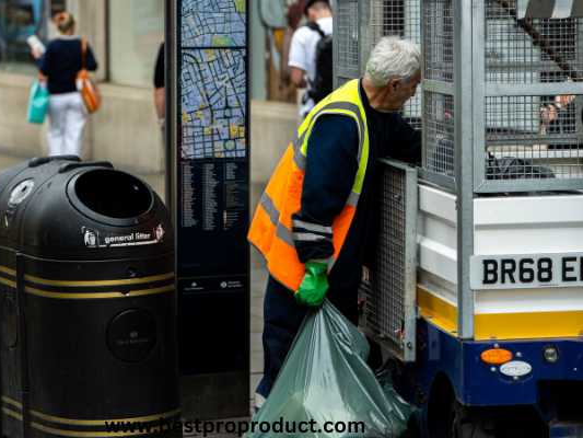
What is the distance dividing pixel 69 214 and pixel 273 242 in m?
0.83

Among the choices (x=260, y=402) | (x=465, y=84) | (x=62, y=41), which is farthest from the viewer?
(x=62, y=41)

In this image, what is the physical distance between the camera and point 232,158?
495 inches

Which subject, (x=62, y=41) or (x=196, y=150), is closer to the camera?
(x=196, y=150)

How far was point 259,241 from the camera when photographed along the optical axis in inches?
452

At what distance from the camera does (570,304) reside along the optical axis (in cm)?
1028

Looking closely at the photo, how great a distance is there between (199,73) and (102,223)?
5.11 ft

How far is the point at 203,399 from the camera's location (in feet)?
42.1

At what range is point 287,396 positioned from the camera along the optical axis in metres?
10.9

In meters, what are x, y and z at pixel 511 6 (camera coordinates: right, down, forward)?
(0.76, -0.73, 10.13)

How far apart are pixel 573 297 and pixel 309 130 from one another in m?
1.35

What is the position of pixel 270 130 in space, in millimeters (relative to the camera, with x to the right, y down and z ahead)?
(-196, -831, 27767)

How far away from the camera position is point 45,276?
1103cm

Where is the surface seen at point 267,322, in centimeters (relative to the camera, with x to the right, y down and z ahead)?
(-9, 40, 1148)

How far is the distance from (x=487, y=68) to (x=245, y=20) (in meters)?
2.35

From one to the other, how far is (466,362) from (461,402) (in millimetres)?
201

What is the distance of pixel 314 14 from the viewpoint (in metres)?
22.3

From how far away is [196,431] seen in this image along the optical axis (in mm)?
12768

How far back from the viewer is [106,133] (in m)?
32.2

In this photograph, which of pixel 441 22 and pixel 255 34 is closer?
pixel 441 22

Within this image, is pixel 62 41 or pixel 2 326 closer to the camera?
pixel 2 326

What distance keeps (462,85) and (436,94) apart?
759 millimetres

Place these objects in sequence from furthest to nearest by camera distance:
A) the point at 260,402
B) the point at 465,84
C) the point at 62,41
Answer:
1. the point at 62,41
2. the point at 260,402
3. the point at 465,84
